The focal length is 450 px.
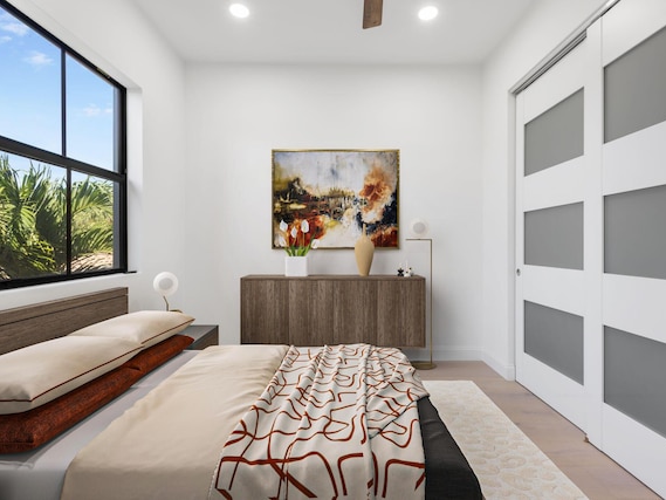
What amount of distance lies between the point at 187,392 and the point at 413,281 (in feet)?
8.70

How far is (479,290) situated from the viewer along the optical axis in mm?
4451

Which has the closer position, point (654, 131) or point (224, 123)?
point (654, 131)

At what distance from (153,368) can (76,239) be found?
1.19 m

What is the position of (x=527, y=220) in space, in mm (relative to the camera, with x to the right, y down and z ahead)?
(1569, -236, 3585)

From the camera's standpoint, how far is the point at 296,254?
4217 millimetres

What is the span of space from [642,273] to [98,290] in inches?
121

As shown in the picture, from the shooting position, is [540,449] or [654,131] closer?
[654,131]

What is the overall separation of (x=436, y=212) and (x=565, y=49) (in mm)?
1854

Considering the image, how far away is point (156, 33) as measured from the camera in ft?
12.3

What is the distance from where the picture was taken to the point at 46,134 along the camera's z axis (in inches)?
102

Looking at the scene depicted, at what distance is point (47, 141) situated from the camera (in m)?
2.59

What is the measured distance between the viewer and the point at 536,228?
342 centimetres

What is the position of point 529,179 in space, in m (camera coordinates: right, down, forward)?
(1.55, -0.55, 3.49)

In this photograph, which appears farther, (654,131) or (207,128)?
(207,128)

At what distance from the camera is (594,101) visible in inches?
99.2

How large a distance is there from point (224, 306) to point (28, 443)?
3112 mm

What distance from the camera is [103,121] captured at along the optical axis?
3.26 meters

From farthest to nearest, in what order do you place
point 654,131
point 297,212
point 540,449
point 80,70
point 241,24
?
point 297,212
point 241,24
point 80,70
point 540,449
point 654,131

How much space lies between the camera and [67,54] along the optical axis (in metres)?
2.79

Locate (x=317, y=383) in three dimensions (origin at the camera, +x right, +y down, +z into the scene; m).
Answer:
(-0.07, 0.58, 1.92)

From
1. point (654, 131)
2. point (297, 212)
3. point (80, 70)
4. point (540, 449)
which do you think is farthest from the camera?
point (297, 212)

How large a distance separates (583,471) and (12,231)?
315 centimetres
